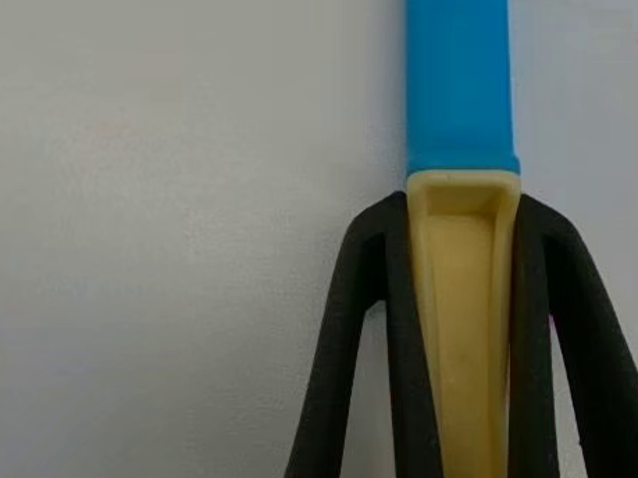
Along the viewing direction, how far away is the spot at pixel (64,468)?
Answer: 15.7 centimeters
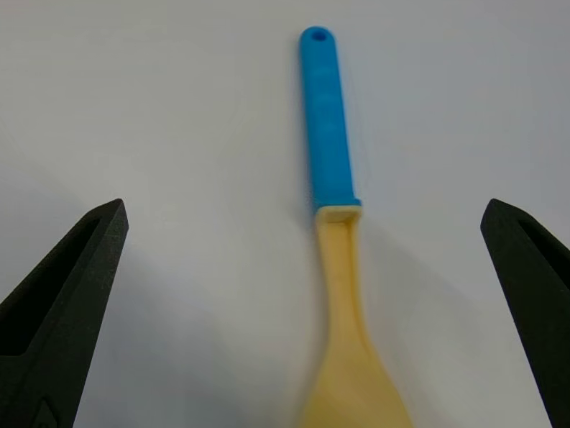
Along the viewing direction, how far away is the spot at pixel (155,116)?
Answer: 23.0 centimeters
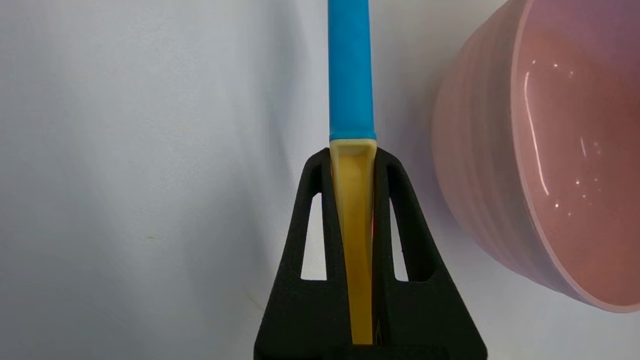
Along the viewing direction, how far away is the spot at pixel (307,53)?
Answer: 23.8 centimeters
